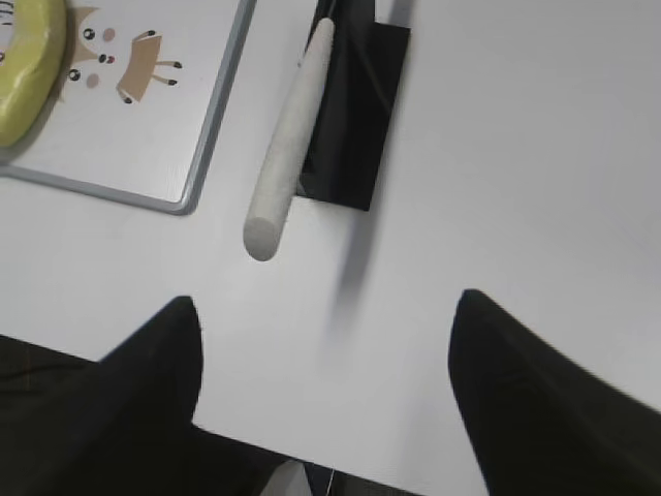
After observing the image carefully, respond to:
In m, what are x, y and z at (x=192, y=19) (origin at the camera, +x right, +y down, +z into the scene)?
(-0.116, -0.173, 0.421)

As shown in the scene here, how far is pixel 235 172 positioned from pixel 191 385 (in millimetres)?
304

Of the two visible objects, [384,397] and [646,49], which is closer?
[384,397]

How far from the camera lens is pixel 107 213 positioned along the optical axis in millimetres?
399

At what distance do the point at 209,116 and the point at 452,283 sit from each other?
22.9 centimetres

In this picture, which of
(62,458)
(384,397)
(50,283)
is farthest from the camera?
(50,283)

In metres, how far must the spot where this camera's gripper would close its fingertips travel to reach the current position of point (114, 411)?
0.056

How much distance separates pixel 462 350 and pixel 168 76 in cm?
37.2

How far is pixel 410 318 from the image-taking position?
1.212 feet

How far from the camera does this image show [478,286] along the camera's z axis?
0.370 m

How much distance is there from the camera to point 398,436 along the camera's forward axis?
0.356 m

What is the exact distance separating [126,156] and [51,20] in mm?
122

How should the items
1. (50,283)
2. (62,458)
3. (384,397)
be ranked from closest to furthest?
(62,458) < (384,397) < (50,283)

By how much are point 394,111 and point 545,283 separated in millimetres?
172

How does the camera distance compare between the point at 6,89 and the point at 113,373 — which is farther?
the point at 6,89

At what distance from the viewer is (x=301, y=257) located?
1.257 feet

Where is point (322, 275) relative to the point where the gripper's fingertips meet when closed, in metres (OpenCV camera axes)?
(-0.006, 0.009, 0.259)

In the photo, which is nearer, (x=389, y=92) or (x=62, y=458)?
(x=62, y=458)

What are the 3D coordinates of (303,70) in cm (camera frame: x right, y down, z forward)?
(-1.5, -8.2, 26.3)

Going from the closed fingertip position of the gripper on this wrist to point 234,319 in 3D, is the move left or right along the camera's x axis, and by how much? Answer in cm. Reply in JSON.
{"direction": "left", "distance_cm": 7.2}

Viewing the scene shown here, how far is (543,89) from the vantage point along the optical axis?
39.4 centimetres

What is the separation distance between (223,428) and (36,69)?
30.6 cm

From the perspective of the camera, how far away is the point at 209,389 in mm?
370

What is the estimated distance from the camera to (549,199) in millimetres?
378

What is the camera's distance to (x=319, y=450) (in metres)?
0.358

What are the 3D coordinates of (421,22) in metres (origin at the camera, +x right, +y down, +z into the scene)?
(0.072, -0.167, 0.412)

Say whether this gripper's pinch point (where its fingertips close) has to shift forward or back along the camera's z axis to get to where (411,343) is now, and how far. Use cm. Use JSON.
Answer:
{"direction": "forward", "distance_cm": 24.5}
